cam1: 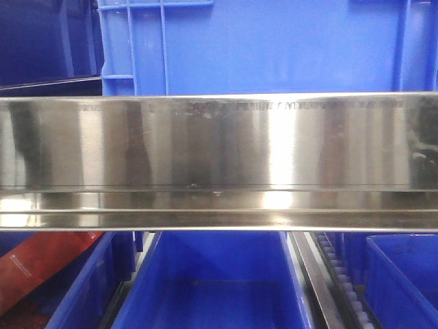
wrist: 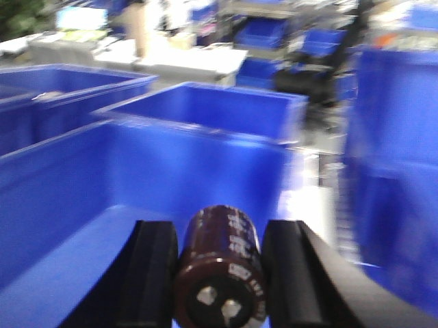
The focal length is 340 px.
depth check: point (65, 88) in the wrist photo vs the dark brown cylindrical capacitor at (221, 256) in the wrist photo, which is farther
point (65, 88) in the wrist photo
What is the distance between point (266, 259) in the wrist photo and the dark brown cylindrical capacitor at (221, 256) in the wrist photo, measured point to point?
approx. 1.4 centimetres
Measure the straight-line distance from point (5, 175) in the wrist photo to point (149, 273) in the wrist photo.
approx. 35.1 centimetres
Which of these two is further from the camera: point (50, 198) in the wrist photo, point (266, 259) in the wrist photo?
point (50, 198) in the wrist photo
